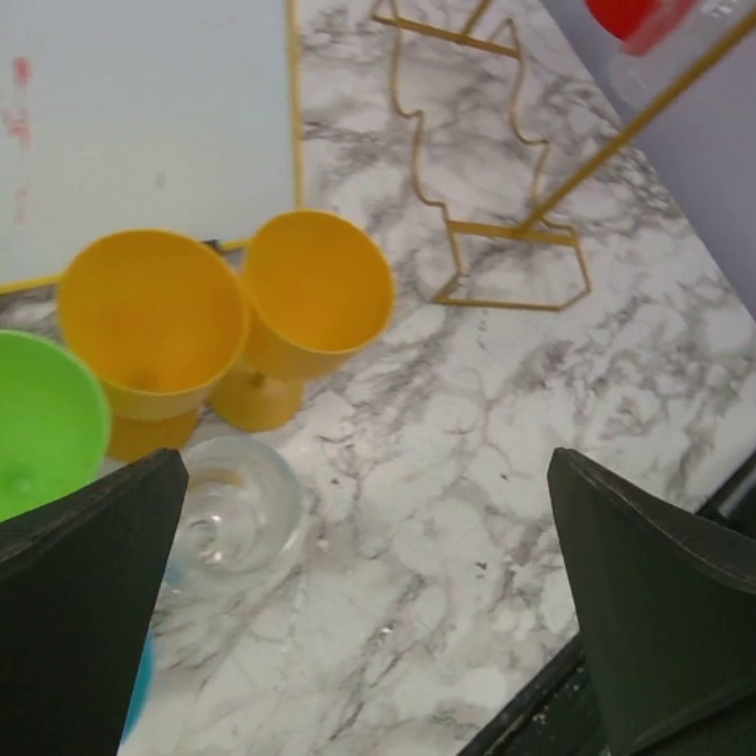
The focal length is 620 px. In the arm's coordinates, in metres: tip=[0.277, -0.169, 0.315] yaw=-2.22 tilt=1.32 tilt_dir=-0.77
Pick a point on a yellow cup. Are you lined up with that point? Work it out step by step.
Yellow cup: at (317, 279)
Going straight down, the gripper lands at: (198, 586)
Offset right in the image ≈ 0.034 m
Offset up in the image ≈ 0.169 m
Image right, in the arm's axes = (cos(yaw), sin(yaw)) = (cos(-2.22), sin(-2.22)) = (-0.605, -0.797)
Image up, in the arm's axes = (-sin(yaw), cos(yaw)) = (0.797, -0.605)
Move = offset right × image right + offset up × image up = 0.034 × (-0.605, -0.797) + 0.169 × (0.797, -0.605) = (0.114, -0.129) m
Goal = tip + move = (0.277, -0.169) + (0.114, -0.129) = (0.391, -0.298) m
Distance to move = √(0.114² + (-0.129)²) = 0.172 m
Lined up (within 0.02 m)? 0.172 ≥ 0.02, so no
